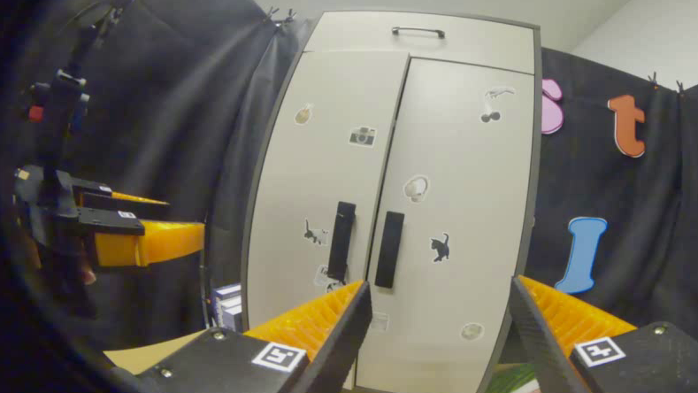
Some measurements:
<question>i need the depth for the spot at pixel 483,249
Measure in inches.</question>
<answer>Roughly 16.2 in.</answer>
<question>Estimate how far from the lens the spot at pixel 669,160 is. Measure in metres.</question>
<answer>Roughly 0.515 m.</answer>
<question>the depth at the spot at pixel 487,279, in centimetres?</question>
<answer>Roughly 40.7 cm.</answer>
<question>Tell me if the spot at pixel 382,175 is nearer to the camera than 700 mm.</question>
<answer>Yes.</answer>
